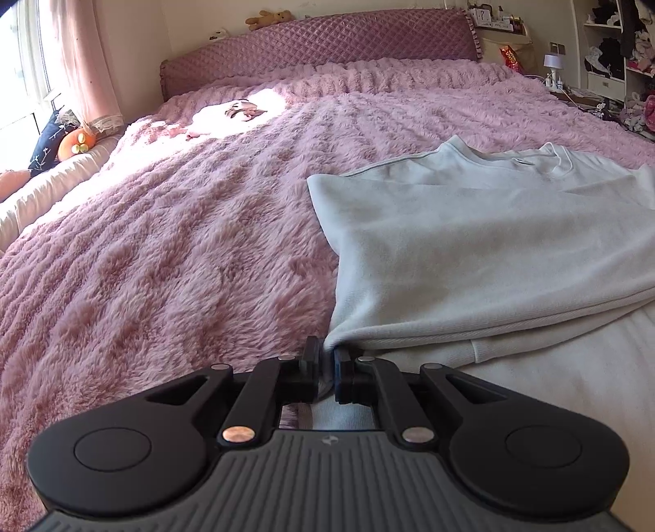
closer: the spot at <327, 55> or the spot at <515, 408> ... The spot at <515, 408>
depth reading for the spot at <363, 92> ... 1.215 meters
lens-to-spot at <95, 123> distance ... 0.979 meters
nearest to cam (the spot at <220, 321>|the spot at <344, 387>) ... The spot at <344, 387>
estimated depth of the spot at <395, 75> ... 1.235 meters
